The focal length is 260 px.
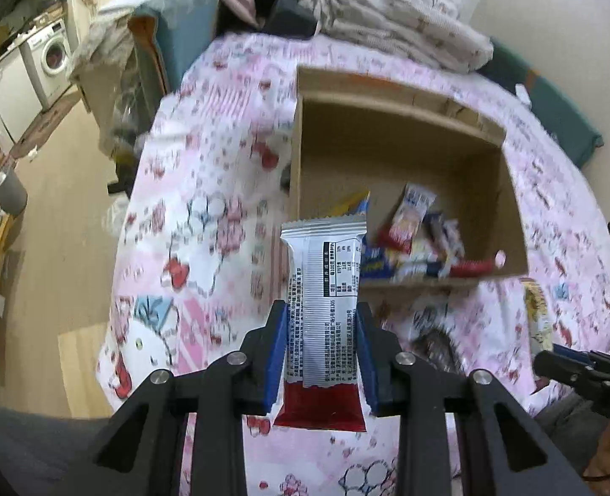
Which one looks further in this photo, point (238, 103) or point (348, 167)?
point (238, 103)

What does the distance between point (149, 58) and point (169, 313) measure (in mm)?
444

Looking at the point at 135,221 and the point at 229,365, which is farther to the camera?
the point at 135,221

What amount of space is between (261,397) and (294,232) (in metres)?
0.082

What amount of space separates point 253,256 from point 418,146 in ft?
0.819

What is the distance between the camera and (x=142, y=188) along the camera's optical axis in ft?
1.128

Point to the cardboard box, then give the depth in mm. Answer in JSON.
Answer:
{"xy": [402, 141], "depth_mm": 293}

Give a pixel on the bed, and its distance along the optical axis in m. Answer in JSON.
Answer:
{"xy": [200, 225], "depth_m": 0.305}

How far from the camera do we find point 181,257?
0.282 m

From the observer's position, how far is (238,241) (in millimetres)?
303

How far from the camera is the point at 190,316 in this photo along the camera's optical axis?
252 millimetres

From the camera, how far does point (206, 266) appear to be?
28.0 centimetres

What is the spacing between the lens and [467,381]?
0.064 metres

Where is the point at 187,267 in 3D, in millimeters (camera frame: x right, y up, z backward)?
(-134, -23, -275)

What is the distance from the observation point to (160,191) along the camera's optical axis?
33.2 cm

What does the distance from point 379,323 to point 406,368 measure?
21.7cm

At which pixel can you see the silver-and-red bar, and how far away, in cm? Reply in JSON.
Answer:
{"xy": [323, 310], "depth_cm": 11.3}

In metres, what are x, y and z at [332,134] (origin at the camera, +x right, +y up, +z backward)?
(0.032, 0.136, -0.291)

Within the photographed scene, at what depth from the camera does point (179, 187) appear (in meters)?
0.331

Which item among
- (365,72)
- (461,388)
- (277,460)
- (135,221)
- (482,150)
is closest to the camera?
(461,388)
